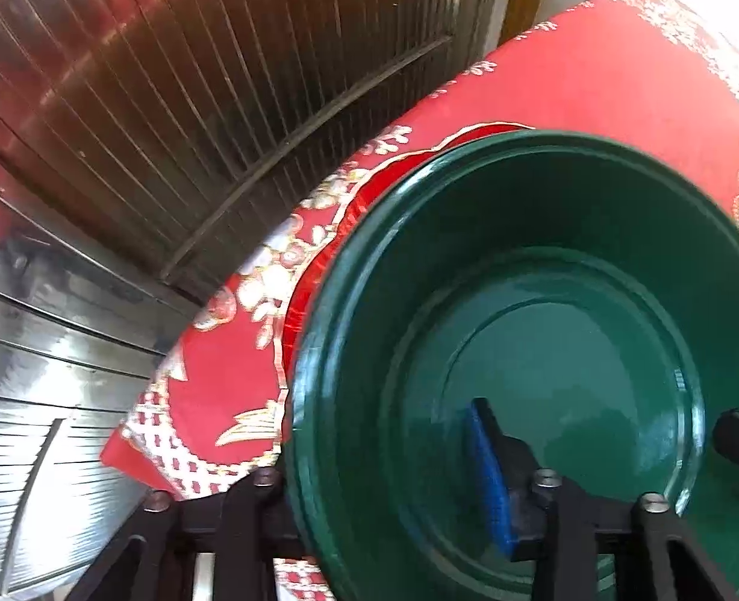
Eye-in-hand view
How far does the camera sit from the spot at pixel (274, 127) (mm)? Somewhere near 410 mm.
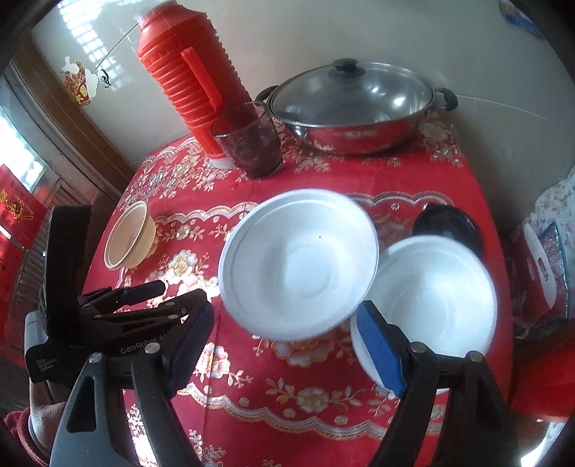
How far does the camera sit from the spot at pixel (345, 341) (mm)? Somewhere near 196 mm.
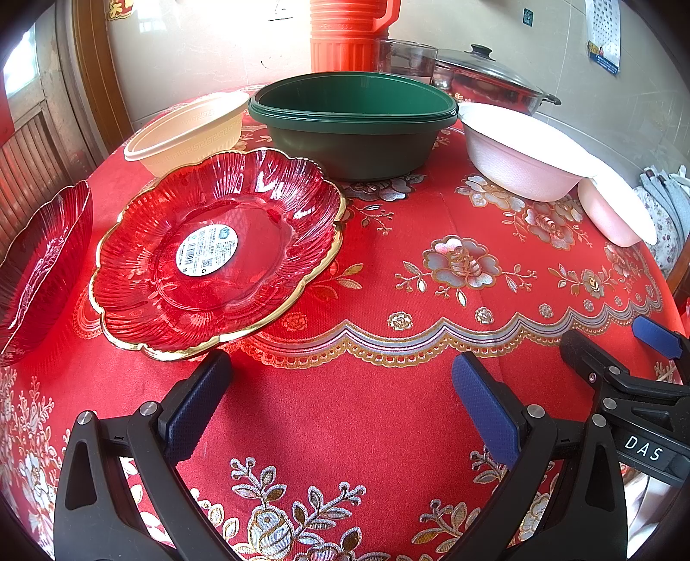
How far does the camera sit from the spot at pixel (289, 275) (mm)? Somewhere near 133 mm.
